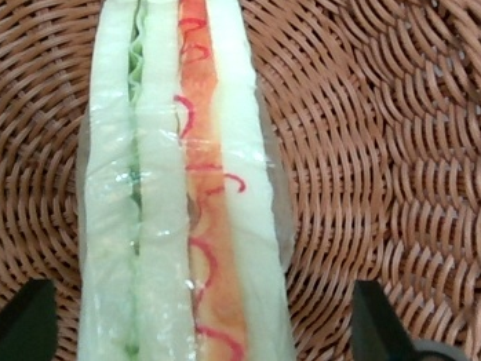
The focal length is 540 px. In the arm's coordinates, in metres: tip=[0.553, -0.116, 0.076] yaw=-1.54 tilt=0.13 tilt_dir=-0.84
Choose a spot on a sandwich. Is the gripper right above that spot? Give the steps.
Sandwich: at (182, 229)
Going straight down, the gripper lands at: (208, 296)
Error right in the picture: about -0.007 m
Error up in the picture: about 0.030 m
Picture right, in the arm's axes = (cos(yaw), sin(yaw)) = (cos(-1.54), sin(-1.54)) = (0.031, -1.000)
Picture up, in the arm's axes = (-sin(yaw), cos(yaw)) = (1.000, 0.031)
Move = error right * picture right + error up * picture up = -0.007 * (0.031, -1.000) + 0.030 * (1.000, 0.031) = (0.030, 0.008) m
Goal = tip + move = (0.553, -0.116) + (0.030, 0.008) = (0.583, -0.108) m
Distance to move = sqrt(0.030^2 + 0.008^2) = 0.031 m
Lined up (within 0.02 m)? 0.031 >= 0.02, so no
